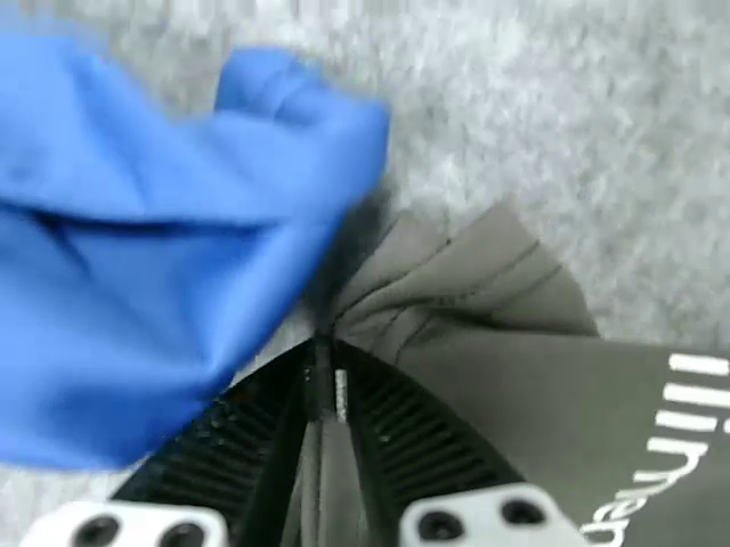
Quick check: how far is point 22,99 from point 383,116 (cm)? They're about 5.5cm apart.
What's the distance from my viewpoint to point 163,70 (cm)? Approximately 10.5cm.
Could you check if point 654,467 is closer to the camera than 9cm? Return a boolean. False
